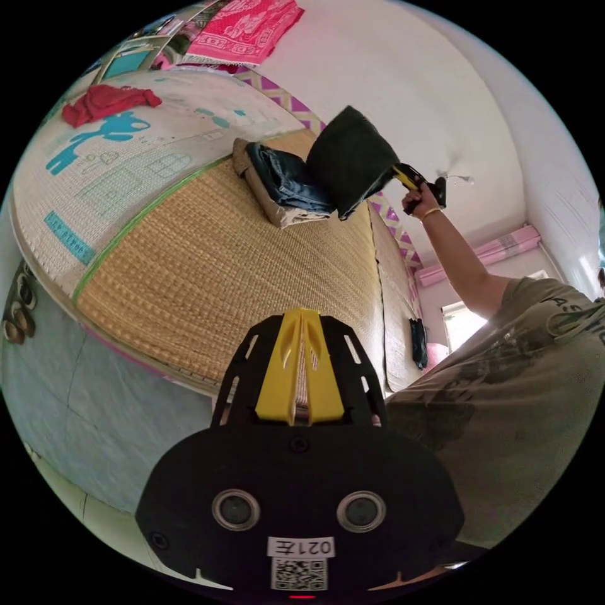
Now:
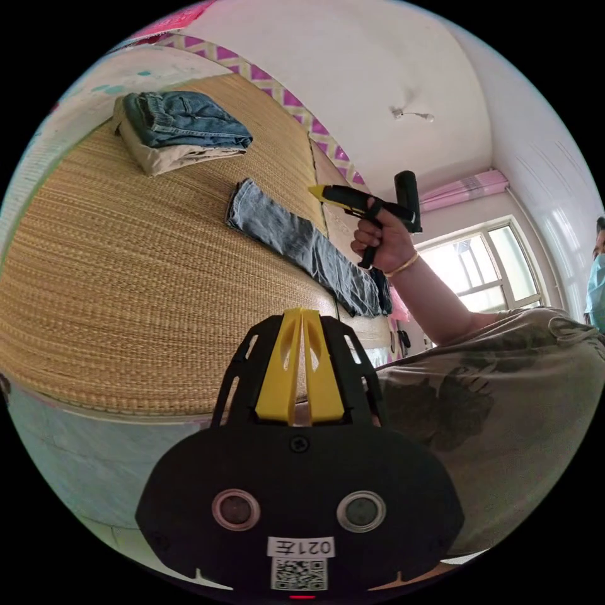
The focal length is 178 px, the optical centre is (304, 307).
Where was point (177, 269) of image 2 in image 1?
[293, 302]
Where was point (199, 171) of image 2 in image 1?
[302, 229]
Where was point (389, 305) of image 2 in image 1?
[425, 359]
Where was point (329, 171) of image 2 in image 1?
[382, 231]
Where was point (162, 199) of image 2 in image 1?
[283, 247]
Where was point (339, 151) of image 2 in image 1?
[391, 212]
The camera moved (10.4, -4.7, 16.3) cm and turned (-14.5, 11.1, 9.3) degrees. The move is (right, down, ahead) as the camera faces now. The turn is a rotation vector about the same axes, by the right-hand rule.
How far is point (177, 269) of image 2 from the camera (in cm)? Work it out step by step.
Match in image 1: (293, 302)
Lens distortion: too large to triangulate
Depth by eye ≈ 27.2 cm
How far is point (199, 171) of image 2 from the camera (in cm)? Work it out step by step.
Match in image 1: (302, 229)
Lens distortion: too large to triangulate
Depth by eye ≈ 33.1 cm
